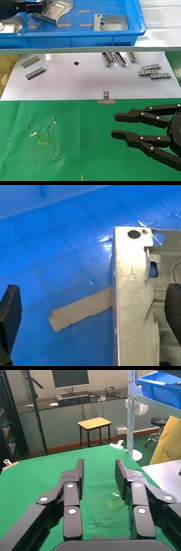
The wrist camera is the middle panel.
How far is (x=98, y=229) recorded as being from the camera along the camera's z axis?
0.29m

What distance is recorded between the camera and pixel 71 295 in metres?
0.24

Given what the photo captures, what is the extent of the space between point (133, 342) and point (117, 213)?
186 mm

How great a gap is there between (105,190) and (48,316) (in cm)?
18.1

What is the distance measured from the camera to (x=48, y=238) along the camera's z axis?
0.920ft

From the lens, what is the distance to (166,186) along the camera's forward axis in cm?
33.9

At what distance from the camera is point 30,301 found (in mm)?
233

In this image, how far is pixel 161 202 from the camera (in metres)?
0.32

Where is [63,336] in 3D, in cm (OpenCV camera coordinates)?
(-2.2, 4.8, 21.4)

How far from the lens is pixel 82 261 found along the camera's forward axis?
0.26 metres

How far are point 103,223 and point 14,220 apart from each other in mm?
98

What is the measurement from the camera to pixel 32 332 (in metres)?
0.21

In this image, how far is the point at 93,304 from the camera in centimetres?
23.2

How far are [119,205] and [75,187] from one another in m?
0.06

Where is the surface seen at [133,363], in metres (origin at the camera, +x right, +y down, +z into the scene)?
(0.023, 0.047, 0.146)

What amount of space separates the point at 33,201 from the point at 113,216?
90 millimetres

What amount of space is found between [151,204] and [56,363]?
0.689ft

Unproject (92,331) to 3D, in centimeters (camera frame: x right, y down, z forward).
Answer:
(0.1, 4.5, 21.7)
